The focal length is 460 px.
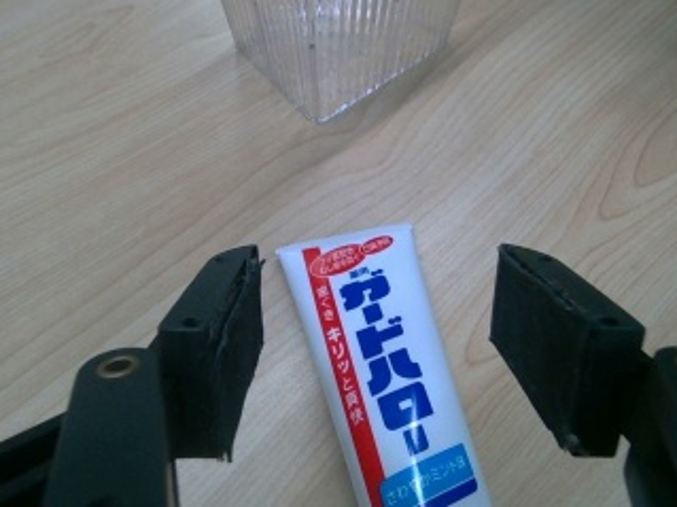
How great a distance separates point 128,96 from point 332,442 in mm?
205

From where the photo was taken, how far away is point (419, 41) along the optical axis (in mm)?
239

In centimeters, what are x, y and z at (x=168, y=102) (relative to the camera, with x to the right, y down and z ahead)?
(-9.1, -8.1, 24.4)

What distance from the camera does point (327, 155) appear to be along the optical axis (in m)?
0.231

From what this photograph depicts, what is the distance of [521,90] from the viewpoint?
249 millimetres

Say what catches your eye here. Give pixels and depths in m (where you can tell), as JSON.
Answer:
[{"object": "clear ribbed container", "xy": [338, 49]}, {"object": "toothpaste tube", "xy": [380, 370], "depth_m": 0.162}]

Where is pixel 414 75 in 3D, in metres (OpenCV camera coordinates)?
(0.042, -0.098, 0.252)

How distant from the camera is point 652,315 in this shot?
198 millimetres

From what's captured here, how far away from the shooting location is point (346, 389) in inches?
6.29

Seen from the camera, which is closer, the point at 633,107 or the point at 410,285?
the point at 410,285

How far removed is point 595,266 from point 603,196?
3.9 cm

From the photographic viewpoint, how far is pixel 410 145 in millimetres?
233

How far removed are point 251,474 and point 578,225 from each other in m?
0.178

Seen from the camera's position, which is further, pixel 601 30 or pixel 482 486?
pixel 601 30

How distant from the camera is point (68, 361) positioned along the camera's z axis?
0.188 meters

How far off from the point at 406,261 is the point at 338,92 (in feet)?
0.303

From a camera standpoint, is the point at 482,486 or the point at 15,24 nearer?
the point at 482,486

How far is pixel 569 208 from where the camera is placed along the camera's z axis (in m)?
0.219
